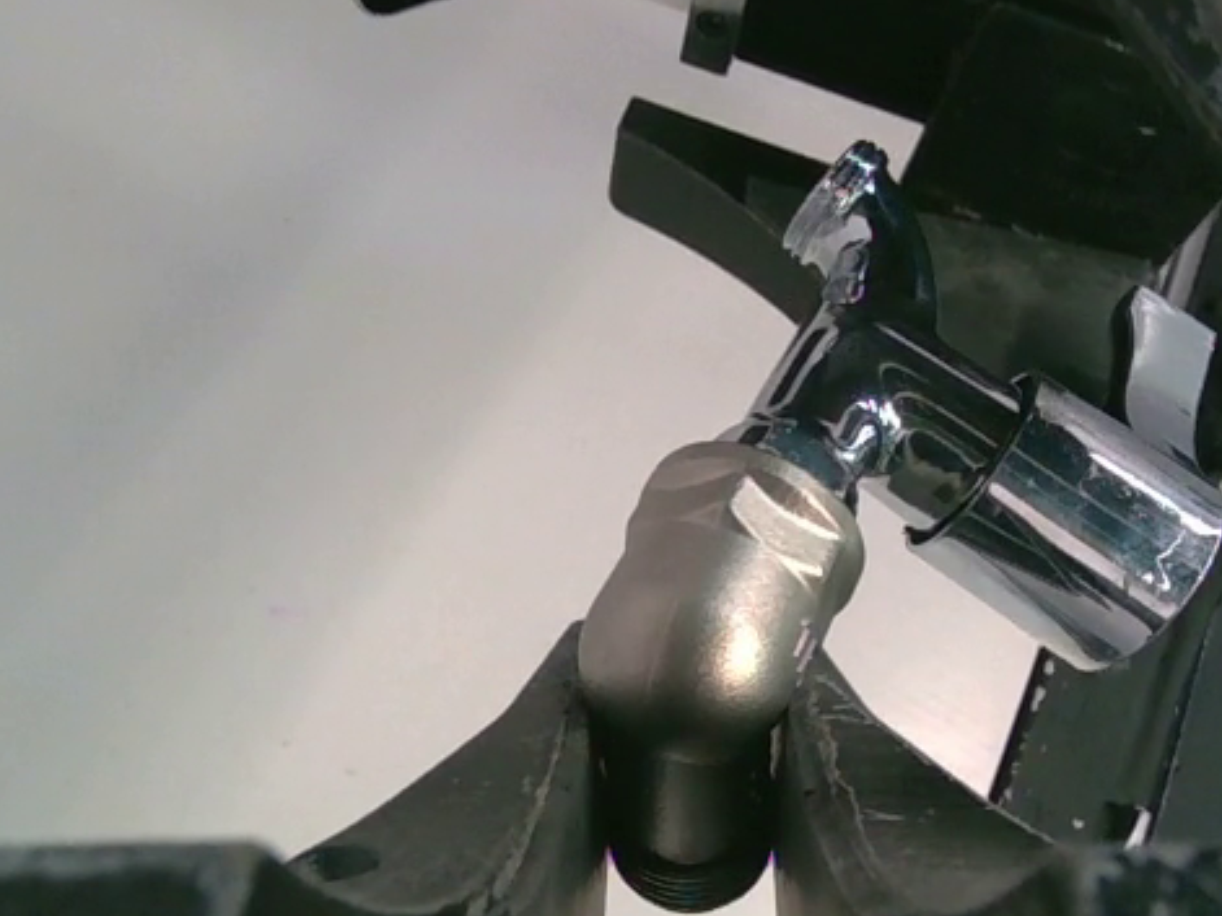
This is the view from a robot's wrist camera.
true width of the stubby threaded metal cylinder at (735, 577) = 0.02 m
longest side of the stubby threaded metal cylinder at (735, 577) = 0.05 m
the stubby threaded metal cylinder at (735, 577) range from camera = 0.11 m
